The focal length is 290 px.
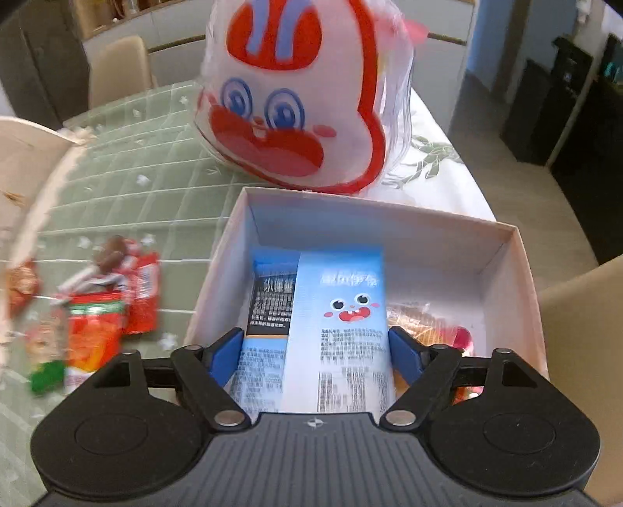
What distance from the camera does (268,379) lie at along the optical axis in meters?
0.114

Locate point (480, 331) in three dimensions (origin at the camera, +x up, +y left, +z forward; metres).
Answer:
(-0.053, -0.129, 0.197)

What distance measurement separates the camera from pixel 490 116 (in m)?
1.978

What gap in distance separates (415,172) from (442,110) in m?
1.091

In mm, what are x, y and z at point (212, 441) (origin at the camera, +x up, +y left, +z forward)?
(-35, 20, 46)

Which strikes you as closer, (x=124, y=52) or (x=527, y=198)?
(x=124, y=52)

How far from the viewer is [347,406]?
0.107 meters

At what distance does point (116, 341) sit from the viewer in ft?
0.589

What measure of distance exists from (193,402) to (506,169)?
2106mm

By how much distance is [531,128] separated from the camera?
1374 millimetres

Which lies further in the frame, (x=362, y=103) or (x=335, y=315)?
(x=362, y=103)

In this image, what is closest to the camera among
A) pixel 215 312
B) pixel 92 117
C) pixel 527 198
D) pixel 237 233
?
pixel 215 312

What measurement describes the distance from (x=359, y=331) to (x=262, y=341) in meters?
0.044

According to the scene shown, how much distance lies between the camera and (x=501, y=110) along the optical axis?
2.063 meters

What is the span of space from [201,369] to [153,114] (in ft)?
1.580

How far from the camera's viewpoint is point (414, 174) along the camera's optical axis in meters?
0.289

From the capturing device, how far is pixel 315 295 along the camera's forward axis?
0.136m

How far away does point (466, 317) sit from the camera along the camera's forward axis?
0.669 feet

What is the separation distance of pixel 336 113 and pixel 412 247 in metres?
0.110

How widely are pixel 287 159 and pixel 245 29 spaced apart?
11.8cm

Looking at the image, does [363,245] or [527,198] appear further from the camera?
[527,198]

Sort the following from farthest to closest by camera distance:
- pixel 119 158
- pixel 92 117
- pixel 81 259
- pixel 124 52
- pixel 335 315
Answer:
pixel 124 52 > pixel 92 117 > pixel 119 158 > pixel 81 259 > pixel 335 315

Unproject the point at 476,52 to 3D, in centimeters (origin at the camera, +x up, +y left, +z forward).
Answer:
(219.7, -167.4, 205.8)
